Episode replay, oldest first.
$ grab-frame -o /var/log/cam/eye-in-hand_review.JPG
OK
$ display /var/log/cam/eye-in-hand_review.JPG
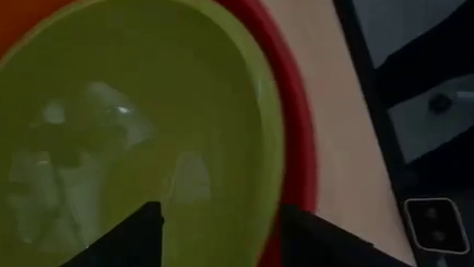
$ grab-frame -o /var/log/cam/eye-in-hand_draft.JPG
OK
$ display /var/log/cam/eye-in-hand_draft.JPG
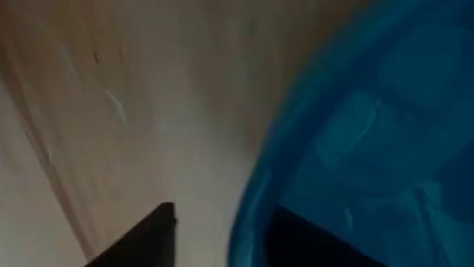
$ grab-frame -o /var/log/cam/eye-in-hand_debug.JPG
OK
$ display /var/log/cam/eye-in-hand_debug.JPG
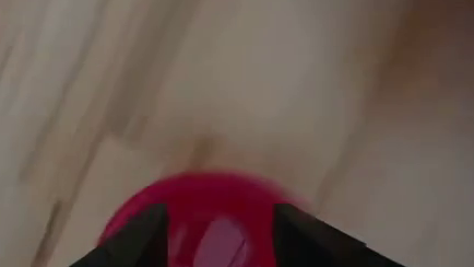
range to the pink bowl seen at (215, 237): 0.19 m
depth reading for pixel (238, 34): 0.22 m
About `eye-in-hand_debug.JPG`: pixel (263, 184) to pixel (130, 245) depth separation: 0.15 m
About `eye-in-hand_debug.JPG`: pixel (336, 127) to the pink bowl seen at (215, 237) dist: 0.10 m
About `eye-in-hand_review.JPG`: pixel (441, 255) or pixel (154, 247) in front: pixel (154, 247)
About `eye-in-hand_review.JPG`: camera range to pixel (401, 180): 0.32 m
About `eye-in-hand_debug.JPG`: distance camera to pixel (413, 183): 0.23 m
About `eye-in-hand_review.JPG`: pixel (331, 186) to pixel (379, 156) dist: 0.06 m
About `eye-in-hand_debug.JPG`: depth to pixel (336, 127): 0.22 m
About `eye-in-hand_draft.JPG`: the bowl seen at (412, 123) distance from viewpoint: 0.15 m
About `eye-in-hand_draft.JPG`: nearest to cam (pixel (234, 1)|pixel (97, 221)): pixel (234, 1)
